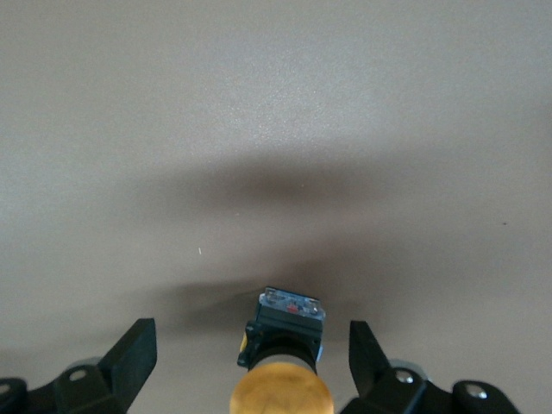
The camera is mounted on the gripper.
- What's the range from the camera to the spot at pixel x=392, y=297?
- 19.3 centimetres.
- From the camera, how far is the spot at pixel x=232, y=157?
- 18.3 centimetres.
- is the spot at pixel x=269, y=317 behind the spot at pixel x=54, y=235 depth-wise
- Nope.
